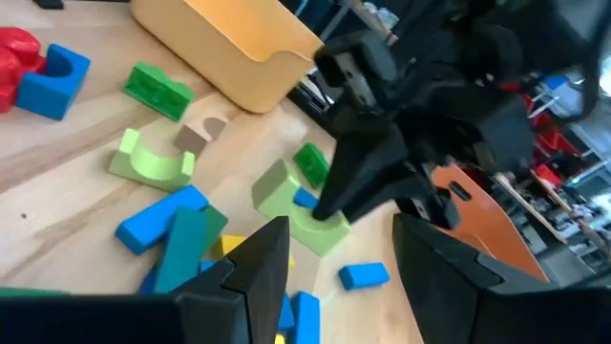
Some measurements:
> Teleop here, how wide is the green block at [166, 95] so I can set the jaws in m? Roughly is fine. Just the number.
0.04
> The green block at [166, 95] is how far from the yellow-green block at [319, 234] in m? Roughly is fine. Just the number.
0.24
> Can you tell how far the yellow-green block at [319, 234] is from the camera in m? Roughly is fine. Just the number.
0.21
